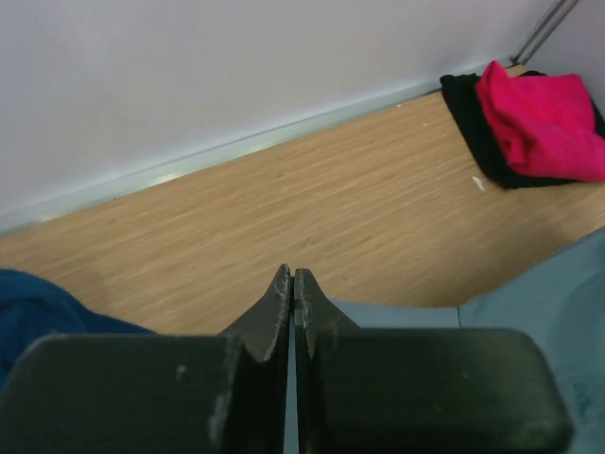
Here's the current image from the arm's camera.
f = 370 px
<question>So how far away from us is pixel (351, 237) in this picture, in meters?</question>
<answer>0.517m.</answer>
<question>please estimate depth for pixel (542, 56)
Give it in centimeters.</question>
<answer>76.4cm.</answer>
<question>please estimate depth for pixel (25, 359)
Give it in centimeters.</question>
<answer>3.3cm.</answer>
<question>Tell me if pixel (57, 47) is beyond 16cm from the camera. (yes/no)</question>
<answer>Yes.</answer>
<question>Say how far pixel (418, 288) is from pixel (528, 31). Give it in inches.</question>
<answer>24.0in.</answer>
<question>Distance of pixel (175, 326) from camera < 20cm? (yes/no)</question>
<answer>No.</answer>
